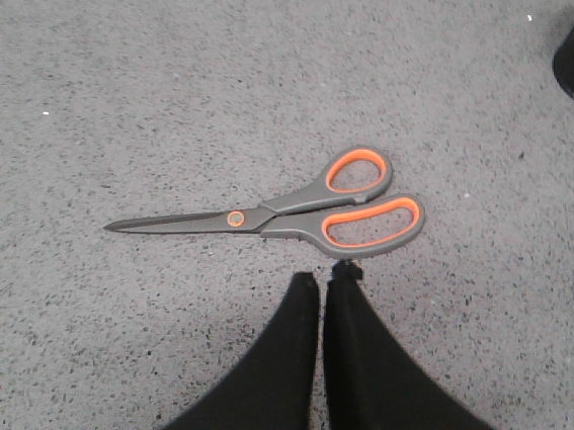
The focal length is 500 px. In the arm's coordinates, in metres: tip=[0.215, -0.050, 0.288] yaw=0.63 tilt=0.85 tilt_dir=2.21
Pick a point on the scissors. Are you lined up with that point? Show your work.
Scissors: pixel (300, 215)
Going straight down, the gripper lands at: (314, 383)
Error right in the picture ≈ -0.012 m
Error up in the picture ≈ 0.099 m
Picture right, in the arm's axes = (cos(yaw), sin(yaw)) = (cos(0.63), sin(0.63)) = (0.808, 0.589)
Picture up, in the arm's axes = (-sin(yaw), cos(yaw)) = (-0.589, 0.808)
Move = error right × picture right + error up × picture up = -0.012 × (0.808, 0.589) + 0.099 × (-0.589, 0.808) = (-0.068, 0.073) m
New position = tip + move = (0.215, -0.050) + (-0.068, 0.073) = (0.147, 0.023) m
Distance to move = √((-0.068)² + 0.073²) = 0.100 m
Lined up (within 0.02 m)? 0.100 ≥ 0.02, so no
